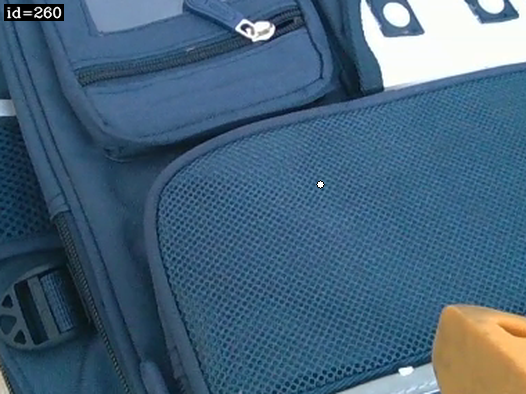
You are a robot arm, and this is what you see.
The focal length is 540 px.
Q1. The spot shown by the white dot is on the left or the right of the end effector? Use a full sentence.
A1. Compared with the jaws, the spot shown by the white dot is off to the right.

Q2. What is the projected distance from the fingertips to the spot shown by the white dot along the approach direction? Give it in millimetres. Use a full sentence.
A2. Ignoring sideways offset, the spot shown by the white dot is ahead of the fingertips along the gripper's axis by 96 mm.

